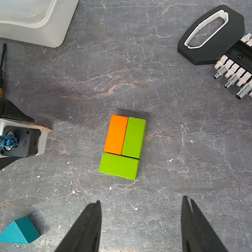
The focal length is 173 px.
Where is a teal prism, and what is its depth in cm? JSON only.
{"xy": [18, 231], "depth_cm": 26.4}
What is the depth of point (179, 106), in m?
0.325
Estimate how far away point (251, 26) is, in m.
0.356
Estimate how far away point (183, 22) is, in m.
0.371
